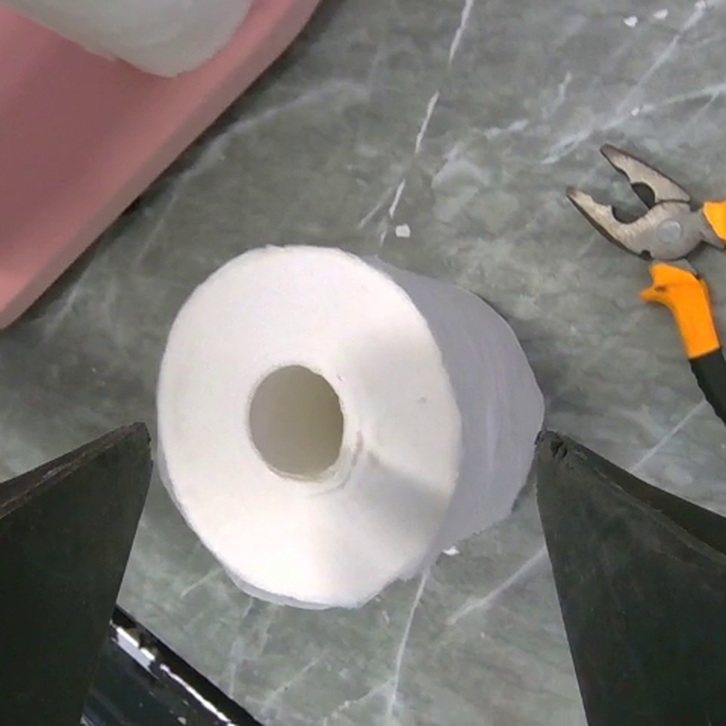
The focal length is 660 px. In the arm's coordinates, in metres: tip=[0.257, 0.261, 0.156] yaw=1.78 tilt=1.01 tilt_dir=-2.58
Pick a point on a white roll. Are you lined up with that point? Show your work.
White roll: at (348, 397)
Going straight down, the gripper lands at: (413, 432)
Error right in the picture: about -0.021 m
Error up in the picture: about 0.010 m
Picture right, in the arm's axes = (cos(yaw), sin(yaw)) = (cos(1.78), sin(1.78)) = (-0.208, 0.978)
Picture up, in the arm's axes = (-sin(yaw), cos(yaw)) = (-0.978, -0.208)
Move = error right * picture right + error up * picture up = -0.021 * (-0.208, 0.978) + 0.010 * (-0.978, -0.208) = (-0.005, -0.023) m
Target = tip + move = (0.257, 0.261) + (-0.005, -0.023) = (0.252, 0.238) m
Distance to move = sqrt((-0.005)^2 + (-0.023)^2) = 0.024 m
Lined up (within 0.02 m)? 0.024 >= 0.02, so no
